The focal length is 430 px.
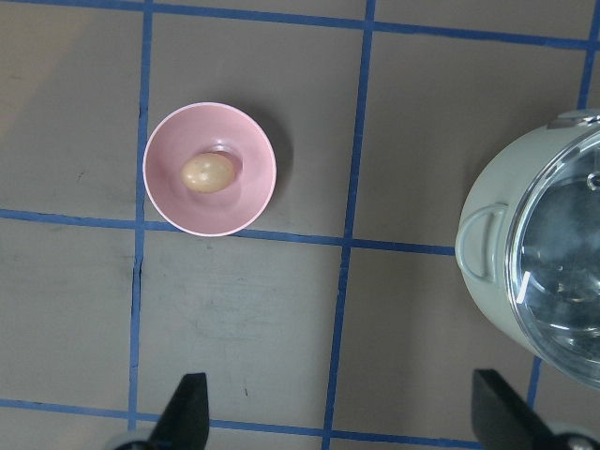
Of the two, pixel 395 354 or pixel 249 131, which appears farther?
pixel 395 354

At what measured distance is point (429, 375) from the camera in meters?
0.513

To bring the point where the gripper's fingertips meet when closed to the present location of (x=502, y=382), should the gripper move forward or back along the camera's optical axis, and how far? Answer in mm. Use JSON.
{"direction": "back", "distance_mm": 27}

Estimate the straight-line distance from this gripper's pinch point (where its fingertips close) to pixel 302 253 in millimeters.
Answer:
339

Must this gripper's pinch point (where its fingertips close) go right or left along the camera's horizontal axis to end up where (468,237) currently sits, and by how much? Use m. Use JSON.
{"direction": "right", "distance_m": 0.140}

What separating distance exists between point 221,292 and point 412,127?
11.24 inches

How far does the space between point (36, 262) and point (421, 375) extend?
18.56 inches

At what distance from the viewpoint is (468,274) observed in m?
0.377

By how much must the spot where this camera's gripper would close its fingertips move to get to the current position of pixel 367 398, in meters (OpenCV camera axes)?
(0.063, 0.150, 0.358)

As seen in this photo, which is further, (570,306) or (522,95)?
(522,95)

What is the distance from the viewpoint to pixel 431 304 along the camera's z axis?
50.3cm

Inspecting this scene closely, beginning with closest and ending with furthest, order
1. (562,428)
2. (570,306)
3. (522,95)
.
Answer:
(570,306), (522,95), (562,428)

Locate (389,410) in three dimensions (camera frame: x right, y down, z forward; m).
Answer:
(0.102, 0.223, 0.519)

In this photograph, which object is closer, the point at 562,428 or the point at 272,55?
the point at 272,55

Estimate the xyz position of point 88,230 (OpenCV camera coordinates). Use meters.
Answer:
(-0.249, 0.007, 0.500)

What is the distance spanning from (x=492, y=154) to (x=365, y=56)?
0.177 metres

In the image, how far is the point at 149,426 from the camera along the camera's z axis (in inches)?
20.81

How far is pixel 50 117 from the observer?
485mm

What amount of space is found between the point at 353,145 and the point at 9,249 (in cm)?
41.6

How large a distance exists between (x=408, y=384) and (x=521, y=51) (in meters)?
0.397

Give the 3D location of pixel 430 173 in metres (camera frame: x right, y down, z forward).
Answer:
(0.142, -0.056, 0.485)

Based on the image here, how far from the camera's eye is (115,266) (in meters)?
0.505

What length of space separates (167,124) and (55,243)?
0.206 metres

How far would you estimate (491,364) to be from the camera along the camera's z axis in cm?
51.0

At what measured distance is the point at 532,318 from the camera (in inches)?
14.52

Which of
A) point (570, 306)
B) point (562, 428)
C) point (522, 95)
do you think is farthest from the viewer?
point (562, 428)

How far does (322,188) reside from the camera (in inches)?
19.27
